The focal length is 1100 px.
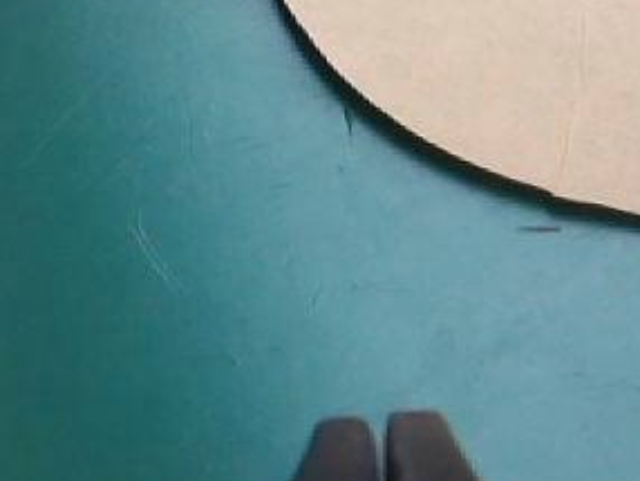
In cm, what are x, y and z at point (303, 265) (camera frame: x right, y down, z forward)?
(-0.4, 0.5, 24.7)

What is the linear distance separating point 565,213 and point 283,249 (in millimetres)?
64

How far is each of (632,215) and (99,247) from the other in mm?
120

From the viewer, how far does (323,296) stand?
244 millimetres

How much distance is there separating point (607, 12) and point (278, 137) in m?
0.09

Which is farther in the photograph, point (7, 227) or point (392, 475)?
point (7, 227)

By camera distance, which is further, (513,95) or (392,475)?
(513,95)

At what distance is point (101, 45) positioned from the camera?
0.884 ft

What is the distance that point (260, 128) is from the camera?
10.21 inches

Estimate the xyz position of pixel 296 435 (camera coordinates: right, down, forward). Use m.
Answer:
(-0.005, 0.041, 0.233)

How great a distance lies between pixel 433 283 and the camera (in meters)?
0.24

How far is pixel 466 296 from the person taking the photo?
24.2 centimetres

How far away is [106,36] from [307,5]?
50mm

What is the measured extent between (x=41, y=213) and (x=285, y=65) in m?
0.07

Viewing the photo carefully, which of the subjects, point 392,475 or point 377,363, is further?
point 377,363

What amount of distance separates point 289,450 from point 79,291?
59mm

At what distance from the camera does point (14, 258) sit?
0.822 feet

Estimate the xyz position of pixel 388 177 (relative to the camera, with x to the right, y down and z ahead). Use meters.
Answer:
(0.016, -0.014, 0.254)

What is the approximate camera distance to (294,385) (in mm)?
237

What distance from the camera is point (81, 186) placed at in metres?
0.26

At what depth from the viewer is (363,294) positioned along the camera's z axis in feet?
0.80
